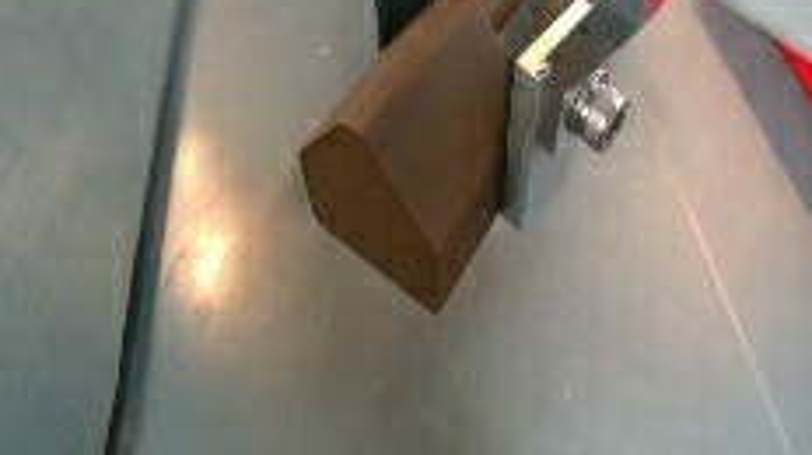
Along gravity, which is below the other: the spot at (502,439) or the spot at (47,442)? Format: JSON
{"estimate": "spot at (502,439)"}
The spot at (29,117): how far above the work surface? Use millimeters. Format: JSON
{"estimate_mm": 44}
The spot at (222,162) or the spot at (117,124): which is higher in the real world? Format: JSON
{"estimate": "spot at (117,124)"}
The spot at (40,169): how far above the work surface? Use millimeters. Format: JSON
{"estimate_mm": 38}
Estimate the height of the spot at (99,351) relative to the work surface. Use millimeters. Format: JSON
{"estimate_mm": 16}
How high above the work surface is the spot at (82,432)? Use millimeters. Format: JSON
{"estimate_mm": 16}
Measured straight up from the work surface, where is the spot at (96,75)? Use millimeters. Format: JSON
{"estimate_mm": 31}
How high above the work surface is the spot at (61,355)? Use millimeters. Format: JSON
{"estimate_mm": 24}
